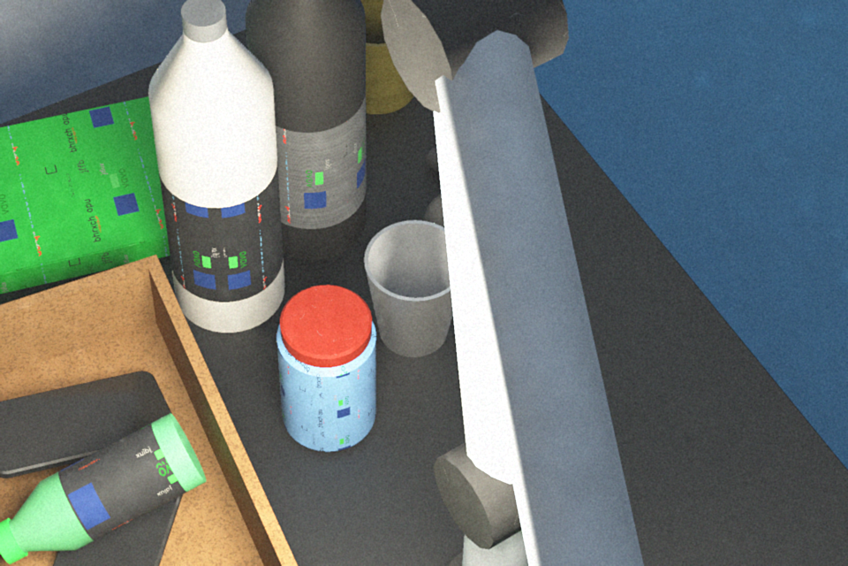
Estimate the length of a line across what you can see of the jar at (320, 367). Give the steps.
Physical size ≈ 6.9 cm
Edges: (279, 367), (374, 367)
Size in the image = 374 − 279 = 95 px
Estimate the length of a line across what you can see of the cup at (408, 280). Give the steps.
Physical size ≈ 10.7 cm
Edges: (402, 222), (416, 356)
Size in the image = √((416 − 402)² + (356 − 222)²) = 135 px
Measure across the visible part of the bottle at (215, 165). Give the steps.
Physical size ≈ 8.6 cm
Edges: (159, 173), (277, 157)
Size in the image = √((277 − 159)² + (173 − 157)²) = 119 px
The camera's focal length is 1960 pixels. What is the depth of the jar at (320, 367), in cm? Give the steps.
Depth = focal length × physical size / size in the image = 1960 × 6.9 / 95 = 142.4 cm
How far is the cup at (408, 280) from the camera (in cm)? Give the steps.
Depth = focal length × physical size / size in the image = 1960 × 10.7 / 135 = 155.3 cm
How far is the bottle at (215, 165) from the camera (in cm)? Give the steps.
Depth = focal length × physical size / size in the image = 1960 × 8.6 / 119 = 141.6 cm
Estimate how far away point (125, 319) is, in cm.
152.4
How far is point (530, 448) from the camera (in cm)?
87.8
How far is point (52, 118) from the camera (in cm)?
164.3
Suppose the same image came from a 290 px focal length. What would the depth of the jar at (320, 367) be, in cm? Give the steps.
Depth = focal length × physical size / size in the image = 290 × 6.9 / 95 = 21.1 cm
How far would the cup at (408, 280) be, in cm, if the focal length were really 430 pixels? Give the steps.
Depth = focal length × physical size / size in the image = 430 × 10.7 / 135 = 34.1 cm
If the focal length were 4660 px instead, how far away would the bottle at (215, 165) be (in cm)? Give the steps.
Depth = focal length × physical size / size in the image = 4660 × 8.6 / 119 = 336.8 cm
